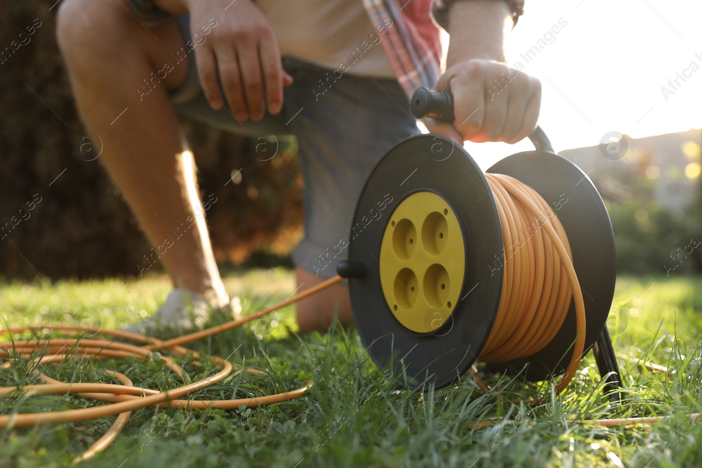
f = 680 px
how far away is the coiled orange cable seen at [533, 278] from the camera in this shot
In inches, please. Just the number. 24.7
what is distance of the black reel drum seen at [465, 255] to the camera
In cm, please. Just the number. 61.5
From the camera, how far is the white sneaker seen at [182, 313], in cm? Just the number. 96.2
